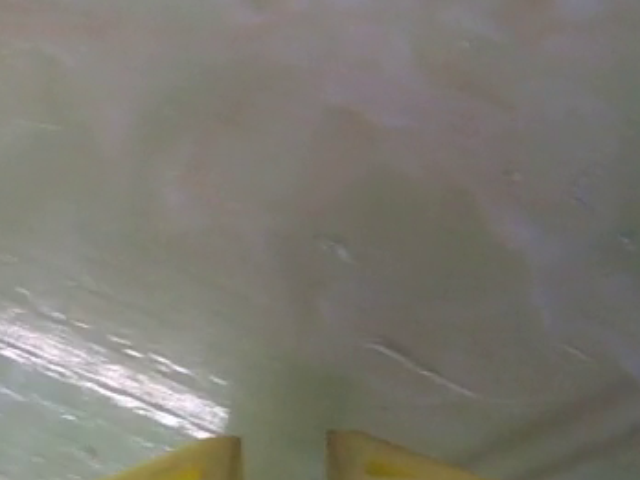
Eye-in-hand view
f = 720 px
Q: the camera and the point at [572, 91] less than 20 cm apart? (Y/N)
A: Y
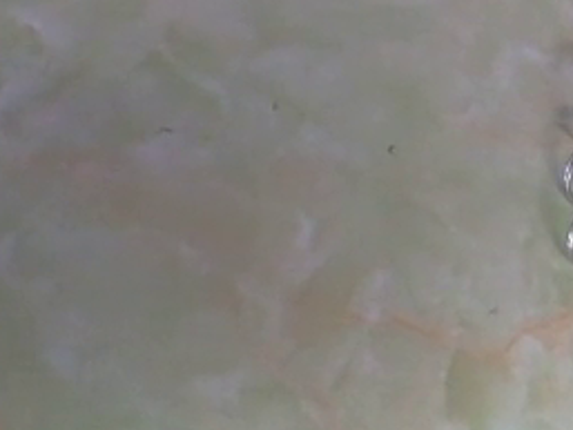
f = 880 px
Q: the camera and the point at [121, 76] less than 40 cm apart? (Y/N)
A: Y
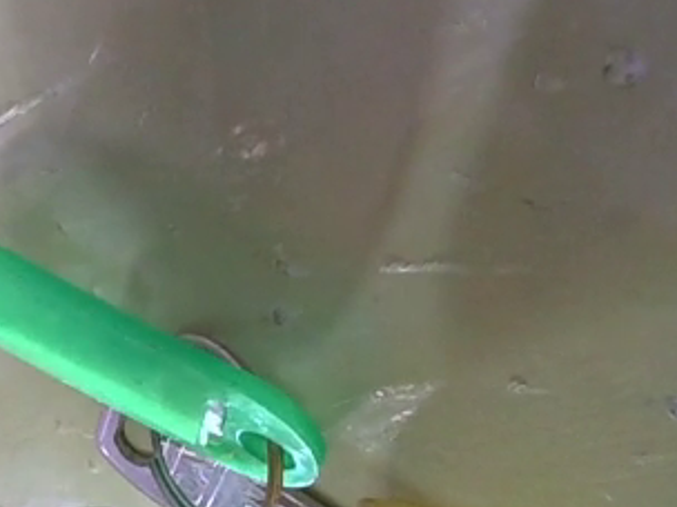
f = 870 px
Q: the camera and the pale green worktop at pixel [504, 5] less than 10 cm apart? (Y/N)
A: Y
